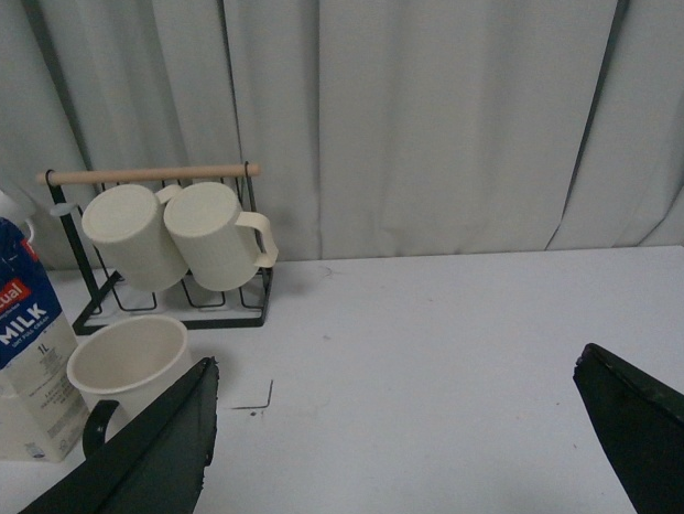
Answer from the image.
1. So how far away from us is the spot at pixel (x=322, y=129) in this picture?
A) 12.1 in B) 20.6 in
B) 20.6 in
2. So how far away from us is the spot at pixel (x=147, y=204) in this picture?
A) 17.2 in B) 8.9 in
A) 17.2 in
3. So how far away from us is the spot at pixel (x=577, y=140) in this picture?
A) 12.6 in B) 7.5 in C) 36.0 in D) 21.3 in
D) 21.3 in
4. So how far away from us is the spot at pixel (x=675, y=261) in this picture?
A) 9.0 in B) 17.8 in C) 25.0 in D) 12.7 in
C) 25.0 in
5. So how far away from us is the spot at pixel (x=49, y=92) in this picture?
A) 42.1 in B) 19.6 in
B) 19.6 in
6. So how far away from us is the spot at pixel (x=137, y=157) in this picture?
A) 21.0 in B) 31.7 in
A) 21.0 in
